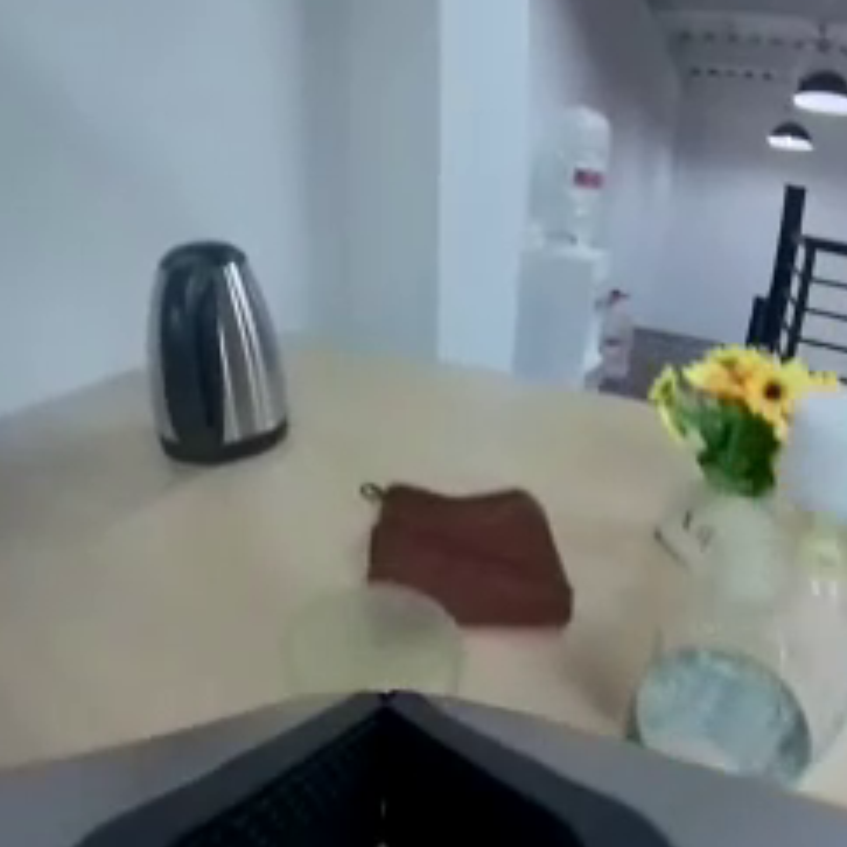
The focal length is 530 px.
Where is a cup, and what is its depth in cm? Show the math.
Pixel: (379, 638)
Opposite edges: (281, 640), (463, 635)
Apparent size = √((463 − 281)² + (640 − 635)²) = 182 px
Actual size ≈ 8.2 cm
Depth = focal length × actual size / apparent size = 530 × 8.2 / 182 = 23.9 cm
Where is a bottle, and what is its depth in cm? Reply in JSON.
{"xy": [743, 614], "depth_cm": 12.4}
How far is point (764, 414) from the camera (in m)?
0.312
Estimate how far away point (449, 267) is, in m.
1.202
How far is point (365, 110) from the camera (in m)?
1.088
